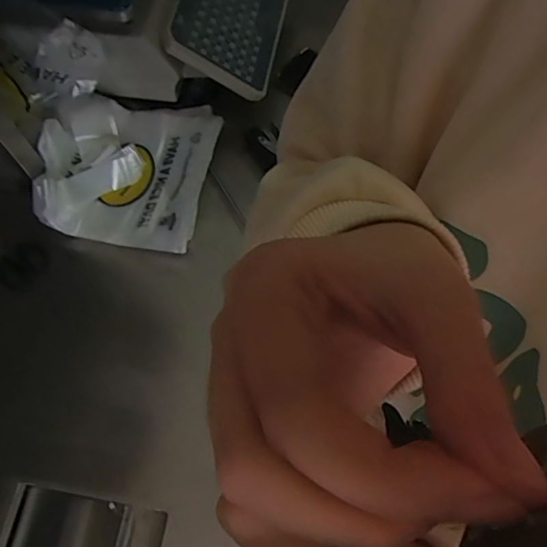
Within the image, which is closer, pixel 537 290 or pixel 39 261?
pixel 537 290

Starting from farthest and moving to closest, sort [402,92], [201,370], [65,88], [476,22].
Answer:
1. [65,88]
2. [201,370]
3. [402,92]
4. [476,22]

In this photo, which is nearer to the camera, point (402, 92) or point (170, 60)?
point (402, 92)

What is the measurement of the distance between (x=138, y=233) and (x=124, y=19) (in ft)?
0.819

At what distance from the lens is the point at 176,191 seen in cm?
68.1

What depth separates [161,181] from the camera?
70.3 centimetres

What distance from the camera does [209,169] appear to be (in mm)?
693

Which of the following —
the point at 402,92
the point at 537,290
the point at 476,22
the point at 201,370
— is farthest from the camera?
the point at 201,370

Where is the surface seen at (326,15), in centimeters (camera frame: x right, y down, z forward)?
(8.7, -42.1, 87.4)

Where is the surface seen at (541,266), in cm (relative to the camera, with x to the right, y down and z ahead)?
(10.0, -0.3, 19.9)

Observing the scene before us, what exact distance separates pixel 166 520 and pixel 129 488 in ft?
0.175

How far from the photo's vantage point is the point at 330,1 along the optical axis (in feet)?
2.846

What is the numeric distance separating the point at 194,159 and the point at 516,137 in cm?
52.3

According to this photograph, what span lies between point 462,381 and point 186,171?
61.2 cm

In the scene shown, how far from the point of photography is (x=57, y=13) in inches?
23.88

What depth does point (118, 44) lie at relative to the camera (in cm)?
63.2

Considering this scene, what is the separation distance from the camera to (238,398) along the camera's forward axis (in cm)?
11.9

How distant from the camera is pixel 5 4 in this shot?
603 mm

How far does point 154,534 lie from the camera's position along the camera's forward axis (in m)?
0.556

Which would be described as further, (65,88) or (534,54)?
(65,88)

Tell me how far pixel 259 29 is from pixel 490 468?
2.386 ft

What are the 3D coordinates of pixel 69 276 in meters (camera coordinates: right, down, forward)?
(-0.285, 0.004, 0.744)
